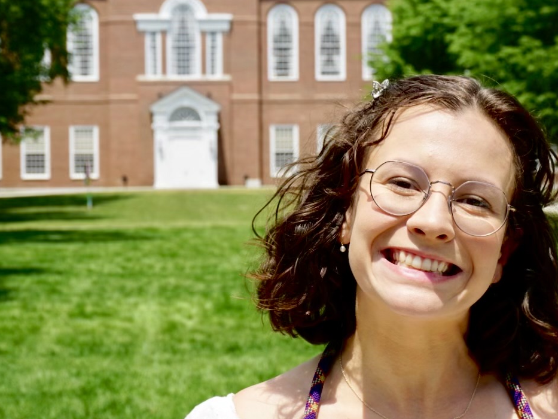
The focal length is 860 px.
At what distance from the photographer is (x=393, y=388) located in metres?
2.01

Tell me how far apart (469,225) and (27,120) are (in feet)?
137

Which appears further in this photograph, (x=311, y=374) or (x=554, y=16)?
(x=554, y=16)

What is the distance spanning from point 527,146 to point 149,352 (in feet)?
18.9

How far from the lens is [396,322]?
75.7 inches

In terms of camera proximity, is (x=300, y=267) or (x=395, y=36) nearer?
(x=300, y=267)

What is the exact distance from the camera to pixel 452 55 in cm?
2857

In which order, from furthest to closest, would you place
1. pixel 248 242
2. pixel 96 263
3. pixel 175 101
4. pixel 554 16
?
pixel 175 101 > pixel 554 16 > pixel 96 263 > pixel 248 242

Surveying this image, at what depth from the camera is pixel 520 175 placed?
202 centimetres

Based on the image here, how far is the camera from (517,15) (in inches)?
711

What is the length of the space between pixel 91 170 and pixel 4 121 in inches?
776

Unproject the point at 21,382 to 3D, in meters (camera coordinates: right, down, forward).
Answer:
(-1.89, 1.27, 6.35)

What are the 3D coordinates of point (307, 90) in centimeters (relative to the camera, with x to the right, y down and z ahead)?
(136, -576, 4159)

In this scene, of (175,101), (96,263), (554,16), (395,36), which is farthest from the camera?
(175,101)

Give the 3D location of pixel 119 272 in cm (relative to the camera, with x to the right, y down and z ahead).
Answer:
(-226, 89, 1225)

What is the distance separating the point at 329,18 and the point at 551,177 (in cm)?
4059

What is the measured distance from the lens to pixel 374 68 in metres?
32.2

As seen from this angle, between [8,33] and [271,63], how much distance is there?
20679 millimetres

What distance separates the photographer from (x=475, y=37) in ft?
65.6

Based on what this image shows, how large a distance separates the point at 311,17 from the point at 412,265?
40.8 m

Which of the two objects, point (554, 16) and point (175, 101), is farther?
point (175, 101)

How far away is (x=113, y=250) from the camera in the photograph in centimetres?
1501

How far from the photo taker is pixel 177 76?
4040 cm
